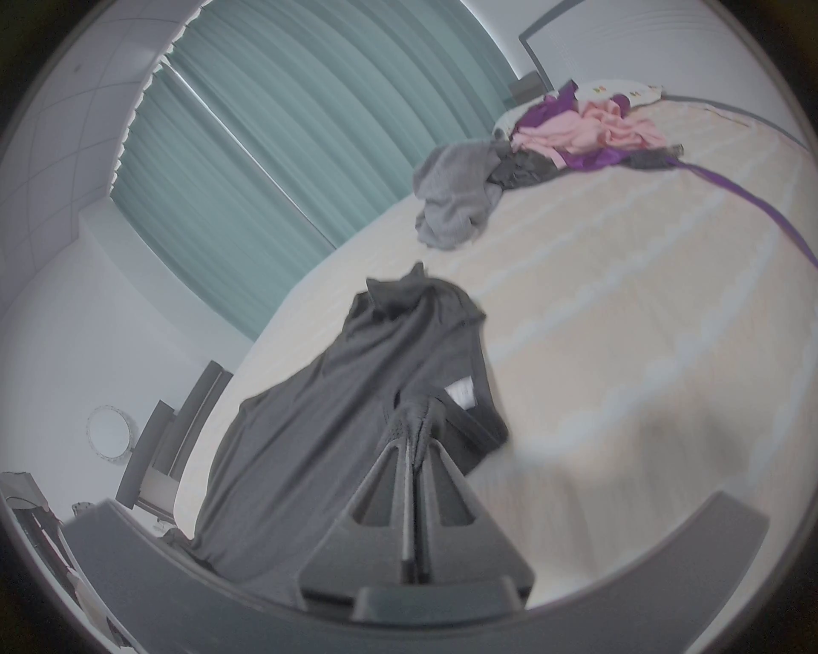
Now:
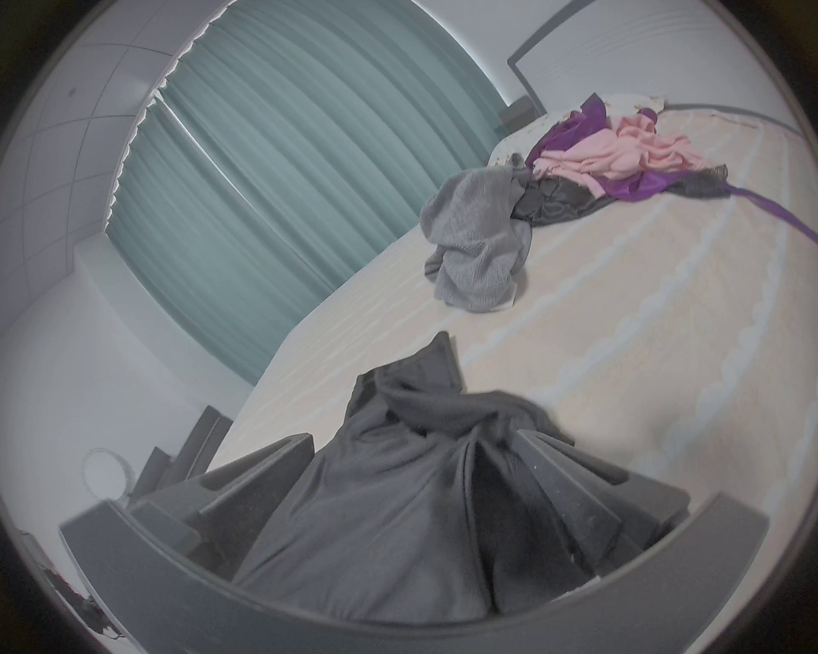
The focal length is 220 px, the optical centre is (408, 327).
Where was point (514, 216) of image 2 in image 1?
[489, 180]
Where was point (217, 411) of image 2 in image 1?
[219, 366]
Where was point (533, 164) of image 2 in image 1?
[512, 138]
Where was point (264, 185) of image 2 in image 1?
[271, 145]
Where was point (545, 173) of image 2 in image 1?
[520, 146]
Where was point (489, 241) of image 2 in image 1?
[456, 196]
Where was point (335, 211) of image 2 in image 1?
[341, 172]
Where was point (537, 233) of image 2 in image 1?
[505, 195]
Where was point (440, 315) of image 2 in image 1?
[422, 254]
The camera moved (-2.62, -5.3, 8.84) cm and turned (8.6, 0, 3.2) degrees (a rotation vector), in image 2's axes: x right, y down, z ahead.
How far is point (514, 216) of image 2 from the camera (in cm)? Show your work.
Same point in image 1: (489, 180)
Lens distortion: too large to triangulate
Depth by eye ≈ 29.8 cm
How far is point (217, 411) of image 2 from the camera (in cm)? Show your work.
Same point in image 1: (219, 366)
Lens distortion: too large to triangulate
Depth by eye ≈ 169.6 cm
